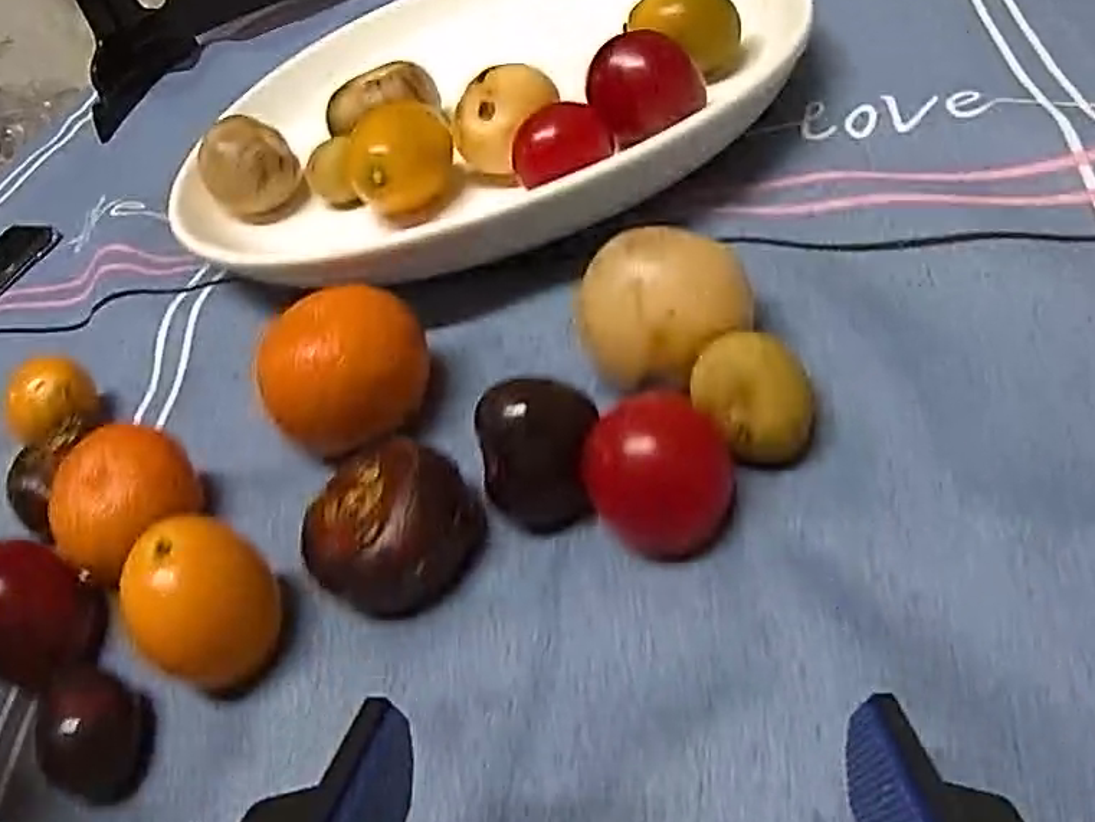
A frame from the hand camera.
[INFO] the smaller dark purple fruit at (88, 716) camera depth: 16.6 centimeters
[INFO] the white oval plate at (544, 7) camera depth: 37.4 centimeters
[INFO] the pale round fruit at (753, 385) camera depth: 18.1 centimeters
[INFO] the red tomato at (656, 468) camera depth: 16.9 centimeters
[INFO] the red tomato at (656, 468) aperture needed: 3.3 centimeters
